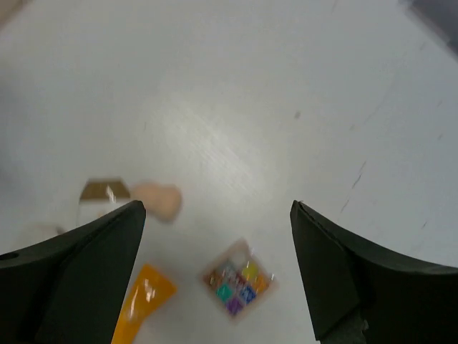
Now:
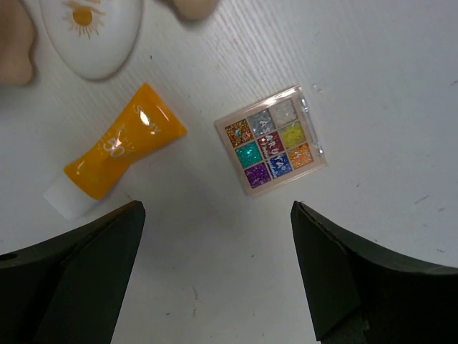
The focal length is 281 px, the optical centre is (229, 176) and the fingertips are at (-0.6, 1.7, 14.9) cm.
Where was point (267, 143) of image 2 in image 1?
[233, 282]
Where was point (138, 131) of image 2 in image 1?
[144, 299]
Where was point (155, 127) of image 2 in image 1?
[155, 292]
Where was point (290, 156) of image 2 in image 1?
[251, 286]
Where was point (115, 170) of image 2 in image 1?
[132, 332]
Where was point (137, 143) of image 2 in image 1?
[144, 308]
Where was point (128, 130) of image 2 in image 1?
[138, 299]
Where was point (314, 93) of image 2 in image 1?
[254, 239]
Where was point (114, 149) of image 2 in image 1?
[130, 317]
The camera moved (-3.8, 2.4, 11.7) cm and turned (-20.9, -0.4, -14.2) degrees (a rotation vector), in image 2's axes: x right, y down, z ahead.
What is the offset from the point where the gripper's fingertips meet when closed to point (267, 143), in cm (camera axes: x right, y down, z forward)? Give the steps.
Match in image 1: (233, 282)
Lens distortion: small
Corrected for the turn = (233, 282) rotated by (20.9, 0.4, 14.2) degrees = (222, 174)
Shift in x = 222 - 267 = -45 px
Pixels from centre = 222 - 229 = -7 px
Depth = (focal length * move right - pixels from centre * move ahead) / shift = (281 * (-3.8) - (-7) * 11.7) / (-45) = (-1067.8 - (-81.9)) / (-45) = -985.9 / (-45) = 21.9 cm
Right of the camera = (x - centre x) * depth / focal length = (267 - 229) * 21.9 / 281 = 3.0 cm
Down from the camera = (y - centre y) * depth / focal length = (143 - 176) * 21.9 / 281 = -2.6 cm
Offset = (right, down, depth) - fingertips = (3.0, -2.6, 21.9) - (-0.6, 1.7, 14.9) = (3.6, -4.3, 7.0) cm
If I closed now, would that point be between the fingertips? no
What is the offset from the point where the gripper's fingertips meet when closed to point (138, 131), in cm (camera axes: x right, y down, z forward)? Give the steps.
Match in image 1: (144, 299)
Lens distortion: small
Corrected for the turn = (144, 299) rotated by (20.9, 0.4, 14.2) degrees = (139, 168)
Shift in y = 168 - 131 = 37 px
Pixels from centre = 168 - 176 = -8 px
Depth = (focal length * move down - pixels from centre * move ahead) / shift = (281 * 2.4 - (-8) * 11.7) / 37 = (674.4 - (-93.6)) / 37 = 768 / 37 = 20.8 cm
Right of the camera = (x - centre x) * depth / focal length = (138 - 229) * 20.8 / 281 = -6.7 cm
Down from the camera = (y - centre y) * depth / focal length = (131 - 176) * 20.8 / 281 = -3.3 cm
Offset = (right, down, depth) - fingertips = (-6.7, -3.3, 20.8) - (-0.6, 1.7, 14.9) = (-6.1, -5.0, 5.9) cm
If I closed now, would that point be between the fingertips? no
